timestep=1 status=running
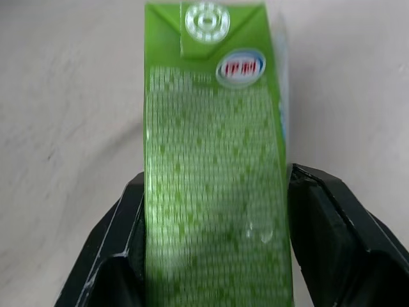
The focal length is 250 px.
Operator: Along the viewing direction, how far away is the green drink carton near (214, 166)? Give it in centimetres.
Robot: 6.8
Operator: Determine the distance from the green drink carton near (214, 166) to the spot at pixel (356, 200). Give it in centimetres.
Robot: 3.9
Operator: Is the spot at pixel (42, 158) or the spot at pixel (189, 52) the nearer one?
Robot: spot at pixel (189, 52)
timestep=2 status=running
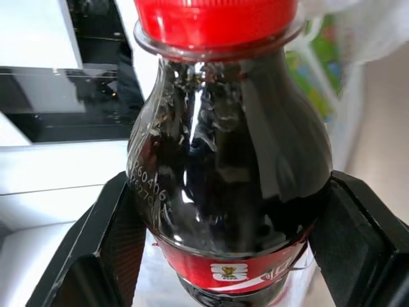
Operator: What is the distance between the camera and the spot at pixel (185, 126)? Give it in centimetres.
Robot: 6.1
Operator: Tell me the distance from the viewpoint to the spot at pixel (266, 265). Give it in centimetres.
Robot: 7.2
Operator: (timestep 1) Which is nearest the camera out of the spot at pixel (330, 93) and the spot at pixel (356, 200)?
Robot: spot at pixel (356, 200)
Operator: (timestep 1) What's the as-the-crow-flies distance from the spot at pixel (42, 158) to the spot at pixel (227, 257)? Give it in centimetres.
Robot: 10.7
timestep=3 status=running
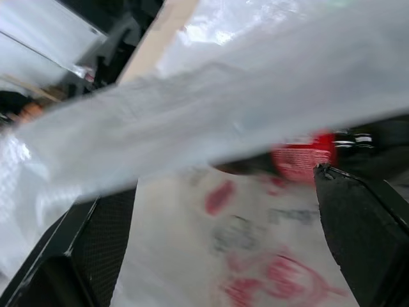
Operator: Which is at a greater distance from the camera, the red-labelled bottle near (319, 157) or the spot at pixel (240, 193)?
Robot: spot at pixel (240, 193)
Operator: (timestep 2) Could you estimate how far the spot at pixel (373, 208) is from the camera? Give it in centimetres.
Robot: 6.5
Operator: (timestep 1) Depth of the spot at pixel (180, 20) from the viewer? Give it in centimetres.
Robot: 7.9
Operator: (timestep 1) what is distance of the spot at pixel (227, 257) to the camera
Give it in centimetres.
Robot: 6.3
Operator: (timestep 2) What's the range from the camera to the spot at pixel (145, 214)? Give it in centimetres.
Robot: 7.0
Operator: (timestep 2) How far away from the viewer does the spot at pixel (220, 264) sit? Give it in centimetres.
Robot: 6.9
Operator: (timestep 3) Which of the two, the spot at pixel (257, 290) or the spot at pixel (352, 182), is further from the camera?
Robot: spot at pixel (257, 290)
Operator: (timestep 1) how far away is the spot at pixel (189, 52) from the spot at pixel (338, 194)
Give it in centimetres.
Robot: 5.9
